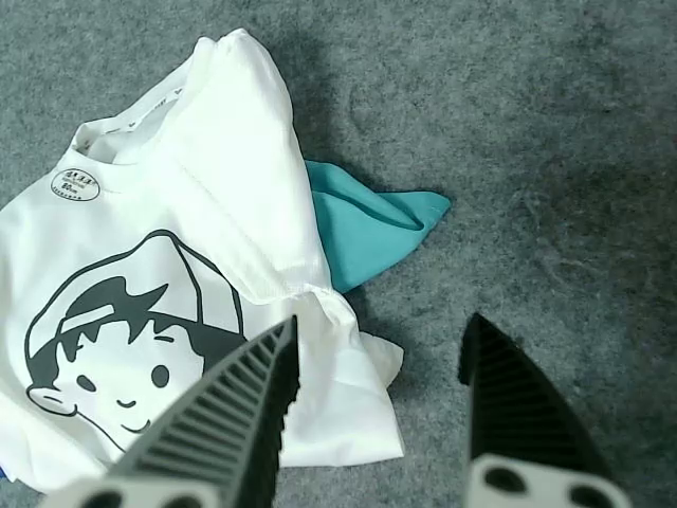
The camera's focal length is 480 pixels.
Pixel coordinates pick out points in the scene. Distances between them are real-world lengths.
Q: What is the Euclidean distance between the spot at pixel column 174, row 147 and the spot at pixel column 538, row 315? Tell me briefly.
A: 22.1 centimeters or so.
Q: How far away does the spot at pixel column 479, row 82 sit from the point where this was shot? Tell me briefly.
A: Looks like 27.5 centimeters.
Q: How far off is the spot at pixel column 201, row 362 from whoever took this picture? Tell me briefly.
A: 23.8 centimeters or so.
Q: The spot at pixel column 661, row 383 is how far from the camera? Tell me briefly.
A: Looks like 23.7 centimeters.
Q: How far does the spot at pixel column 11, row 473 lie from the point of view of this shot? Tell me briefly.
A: Approximately 26.2 centimeters.
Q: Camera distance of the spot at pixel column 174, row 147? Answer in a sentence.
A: It's about 27.1 centimeters away.
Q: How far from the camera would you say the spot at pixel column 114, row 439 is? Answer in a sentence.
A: The spot at pixel column 114, row 439 sits about 25.1 centimeters away.
